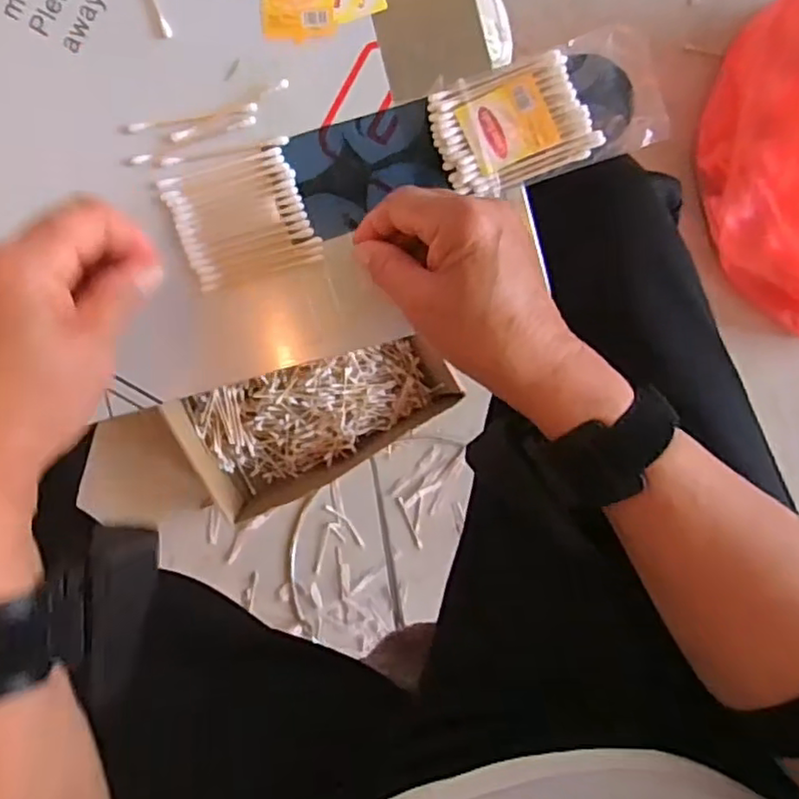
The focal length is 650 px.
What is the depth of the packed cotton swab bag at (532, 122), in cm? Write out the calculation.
Opposite edges: (437, 151), (654, 74)
Real span ~ 12.3 cm
Span in the image = sqrt((654 - 437)**2 + (151 - 74)**2) = 230 px
Depth = focal length * real span / span in the image = 650 * 12.3 / 230 = 34.8 cm
